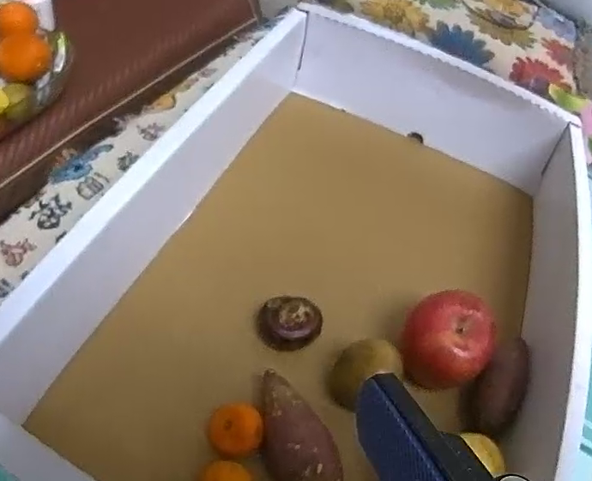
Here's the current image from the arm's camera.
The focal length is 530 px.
1. Can you tell how far the sweet potato at (301, 440) is from the camera? Roughly is fine. Tell me briefly. It may not be in the frame, in which case answer skip.
I'd estimate 0.29 m.
2. Find the white box and give the pixel. It may not be in the frame, in which case answer skip.
(124, 212)
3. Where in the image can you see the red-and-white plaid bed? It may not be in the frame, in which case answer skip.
skip
